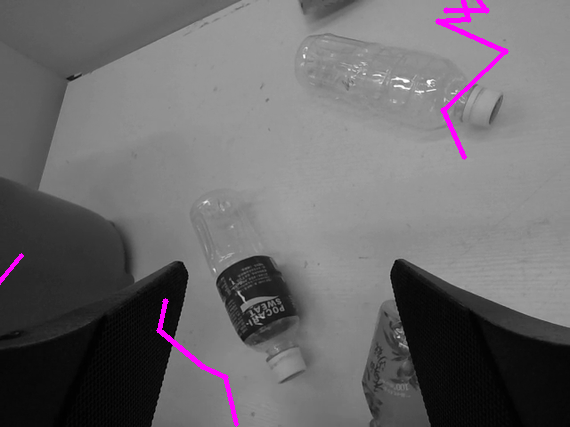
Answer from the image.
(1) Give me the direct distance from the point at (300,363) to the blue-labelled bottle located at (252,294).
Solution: 3 inches
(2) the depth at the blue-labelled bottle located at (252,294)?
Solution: 13 inches
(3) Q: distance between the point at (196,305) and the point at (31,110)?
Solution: 26 inches
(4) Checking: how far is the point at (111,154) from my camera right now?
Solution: 24 inches
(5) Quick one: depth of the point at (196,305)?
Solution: 17 inches
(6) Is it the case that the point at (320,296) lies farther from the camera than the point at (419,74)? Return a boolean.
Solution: true
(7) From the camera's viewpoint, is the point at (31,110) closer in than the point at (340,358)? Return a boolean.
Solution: false
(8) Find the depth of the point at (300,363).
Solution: 12 inches
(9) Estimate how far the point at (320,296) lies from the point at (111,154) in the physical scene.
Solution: 19 inches
